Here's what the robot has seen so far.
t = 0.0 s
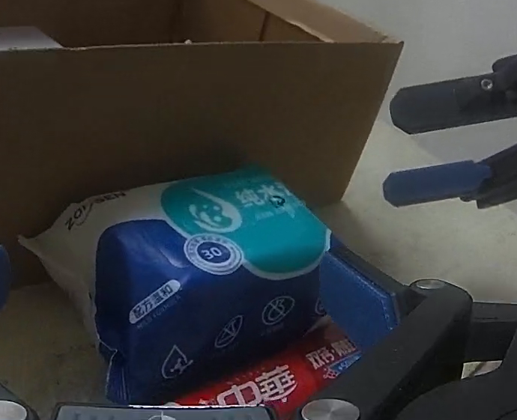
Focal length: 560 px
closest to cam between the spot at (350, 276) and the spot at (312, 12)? spot at (350, 276)
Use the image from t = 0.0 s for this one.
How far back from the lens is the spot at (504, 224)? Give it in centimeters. 36.8
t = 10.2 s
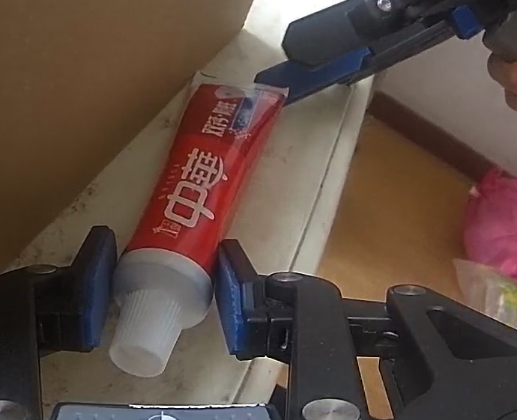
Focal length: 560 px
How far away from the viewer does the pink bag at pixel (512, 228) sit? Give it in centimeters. 113.7
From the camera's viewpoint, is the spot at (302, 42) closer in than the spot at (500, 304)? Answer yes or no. Yes
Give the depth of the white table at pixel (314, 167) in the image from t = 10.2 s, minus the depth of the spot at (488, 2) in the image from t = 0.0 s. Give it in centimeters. -34.0
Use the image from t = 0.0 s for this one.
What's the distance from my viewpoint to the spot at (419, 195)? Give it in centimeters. 28.4
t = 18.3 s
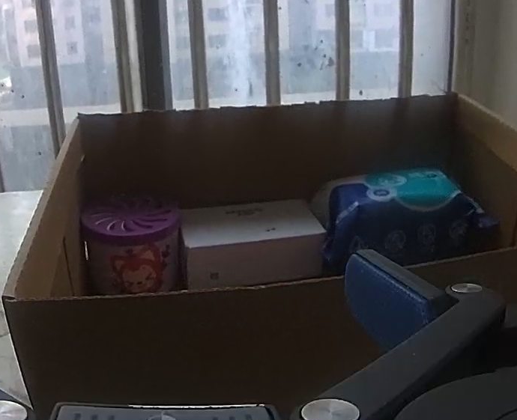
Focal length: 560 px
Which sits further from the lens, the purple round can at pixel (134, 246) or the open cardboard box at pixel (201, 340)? purple round can
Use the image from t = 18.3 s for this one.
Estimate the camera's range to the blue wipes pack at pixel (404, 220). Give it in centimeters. 34.0
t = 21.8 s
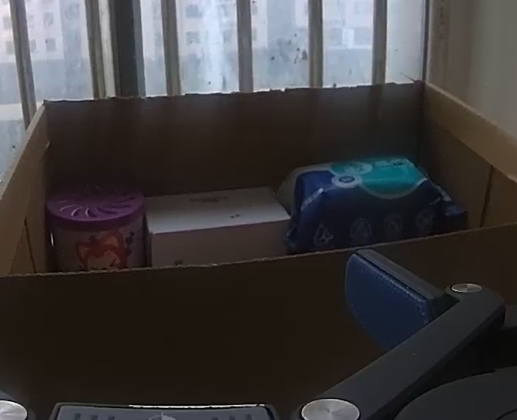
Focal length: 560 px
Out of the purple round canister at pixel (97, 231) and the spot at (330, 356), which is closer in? spot at (330, 356)
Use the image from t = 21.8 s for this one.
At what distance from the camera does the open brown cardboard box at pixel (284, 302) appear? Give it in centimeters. 19.6
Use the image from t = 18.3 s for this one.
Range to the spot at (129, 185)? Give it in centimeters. 36.1
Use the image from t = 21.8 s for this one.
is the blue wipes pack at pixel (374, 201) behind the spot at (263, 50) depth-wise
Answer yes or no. No
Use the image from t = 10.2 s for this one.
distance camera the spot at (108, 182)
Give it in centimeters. 21.9
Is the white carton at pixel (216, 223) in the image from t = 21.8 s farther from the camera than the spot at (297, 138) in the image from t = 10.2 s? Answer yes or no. Yes
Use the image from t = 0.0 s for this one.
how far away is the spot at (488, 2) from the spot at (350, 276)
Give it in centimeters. 62.9
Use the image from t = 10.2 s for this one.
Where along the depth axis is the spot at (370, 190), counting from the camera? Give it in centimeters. 126.5
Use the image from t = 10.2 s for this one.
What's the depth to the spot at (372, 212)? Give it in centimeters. 122.6
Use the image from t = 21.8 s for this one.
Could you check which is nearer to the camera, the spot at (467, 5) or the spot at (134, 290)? spot at (134, 290)
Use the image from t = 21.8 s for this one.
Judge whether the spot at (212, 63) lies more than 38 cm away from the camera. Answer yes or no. Yes
